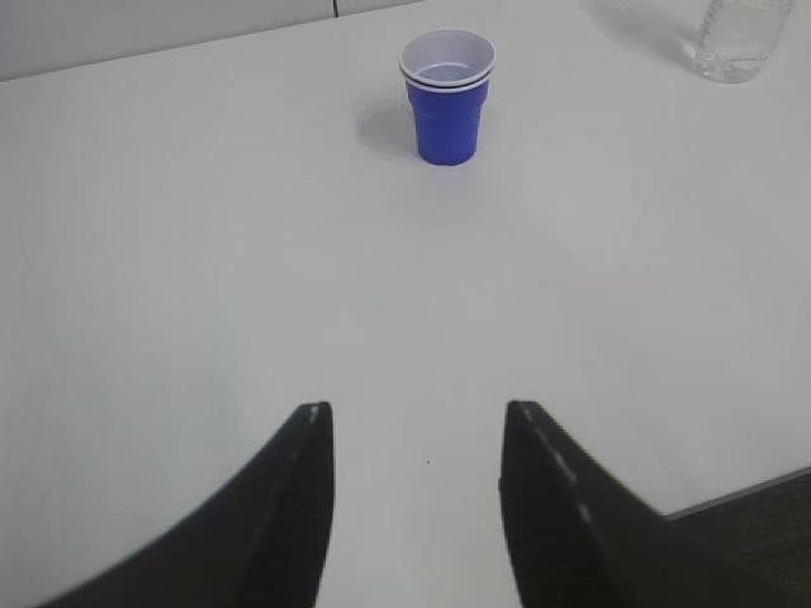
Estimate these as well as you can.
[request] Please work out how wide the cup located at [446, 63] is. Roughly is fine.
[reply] 0.06 m.
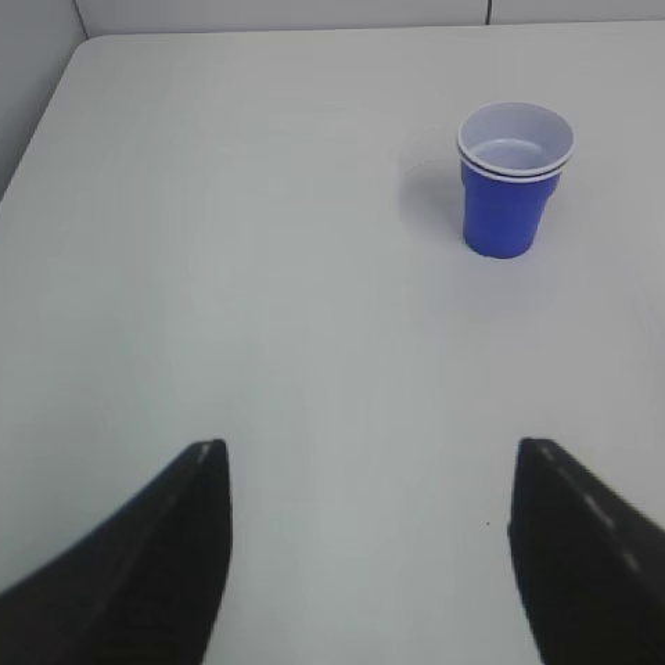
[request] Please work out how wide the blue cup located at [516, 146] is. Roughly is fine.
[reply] 0.06 m.
